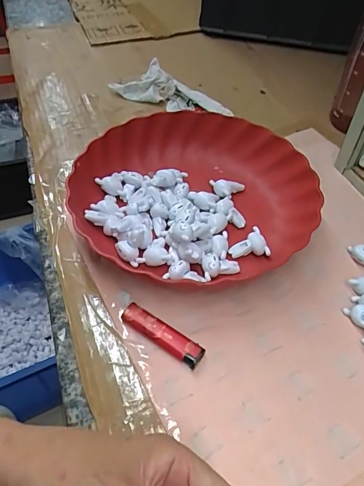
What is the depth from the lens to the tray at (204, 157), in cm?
40.8
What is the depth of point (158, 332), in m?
0.314
